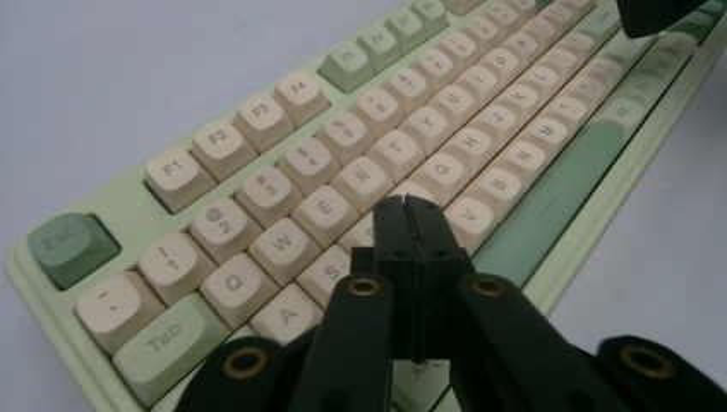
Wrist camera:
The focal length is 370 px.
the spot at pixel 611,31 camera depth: 19.4 centimeters
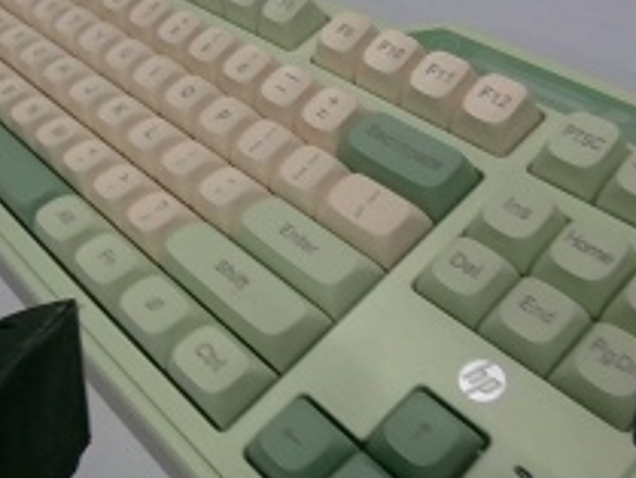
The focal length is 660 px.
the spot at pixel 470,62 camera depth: 20.4 centimeters
